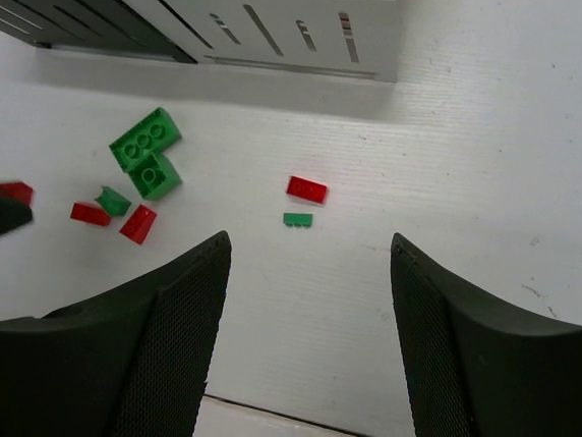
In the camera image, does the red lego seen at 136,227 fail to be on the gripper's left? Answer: no
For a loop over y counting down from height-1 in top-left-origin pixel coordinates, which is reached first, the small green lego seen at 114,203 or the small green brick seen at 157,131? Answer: the small green lego
